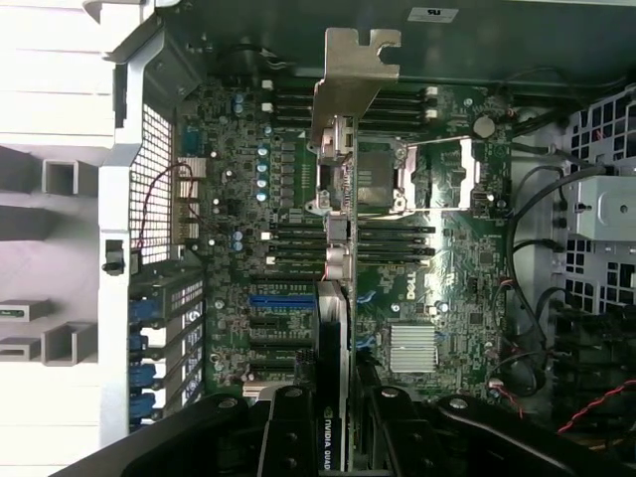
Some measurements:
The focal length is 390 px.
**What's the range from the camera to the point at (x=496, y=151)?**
36.8 centimetres

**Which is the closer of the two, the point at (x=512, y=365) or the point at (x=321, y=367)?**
The point at (x=321, y=367)

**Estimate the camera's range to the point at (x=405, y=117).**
36.1 centimetres

